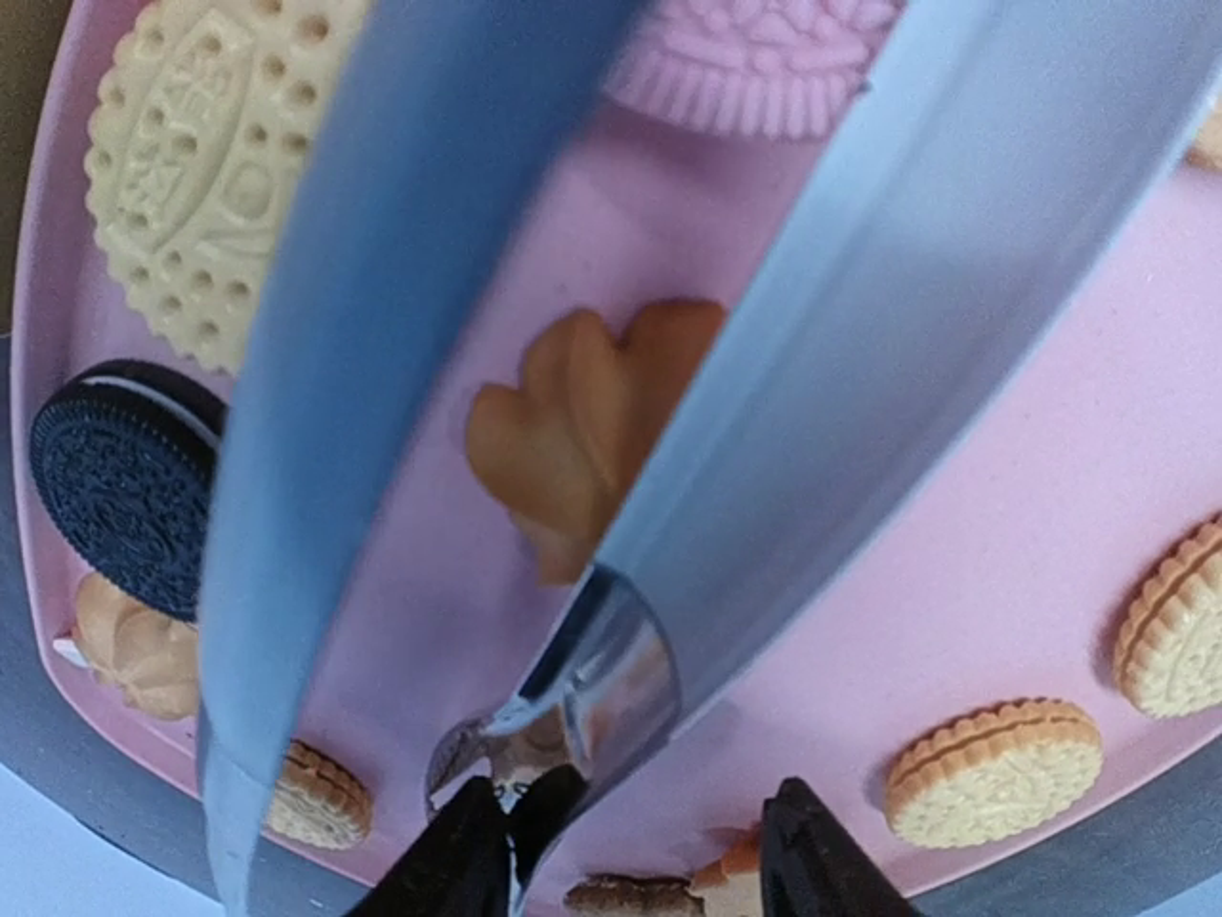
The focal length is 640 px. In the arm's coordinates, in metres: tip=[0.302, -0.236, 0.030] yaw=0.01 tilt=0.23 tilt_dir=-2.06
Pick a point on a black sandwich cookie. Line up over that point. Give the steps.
Black sandwich cookie: at (123, 488)
Going straight down, the gripper lands at: (648, 711)
Offset right in the image ≈ -0.078 m
Offset up in the image ≈ 0.052 m
Image right, in the arm's axes = (cos(yaw), sin(yaw)) = (cos(0.01), sin(0.01)) = (1.000, 0.010)
Image up, in the arm's axes = (-sin(yaw), cos(yaw)) = (-0.010, 1.000)
Move = offset right × image right + offset up × image up = -0.078 × (1.000, 0.010) + 0.052 × (-0.010, 1.000) = (-0.079, 0.051) m
Goal = tip + move = (0.302, -0.236) + (-0.079, 0.051) = (0.223, -0.185) m
Length of the move = √((-0.079)² + 0.051²) = 0.094 m
Lined up before moving (within 0.02 m)? 0.094 ≥ 0.02, so no
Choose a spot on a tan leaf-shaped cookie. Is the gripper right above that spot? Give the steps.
Tan leaf-shaped cookie: at (573, 432)
Going straight down, the gripper lands at: (648, 711)
Offset right in the image ≈ -0.008 m
Offset up in the image ≈ 0.061 m
Image right, in the arm's axes = (cos(yaw), sin(yaw)) = (cos(0.01), sin(0.01)) = (1.000, 0.010)
Image up, in the arm's axes = (-sin(yaw), cos(yaw)) = (-0.010, 1.000)
Move = offset right × image right + offset up × image up = -0.008 × (1.000, 0.010) + 0.061 × (-0.010, 1.000) = (-0.009, 0.061) m
Goal = tip + move = (0.302, -0.236) + (-0.009, 0.061) = (0.293, -0.175) m
Length of the move = √((-0.009)² + 0.061²) = 0.062 m
Lined up (within 0.02 m)? 0.062 ≥ 0.02, so no
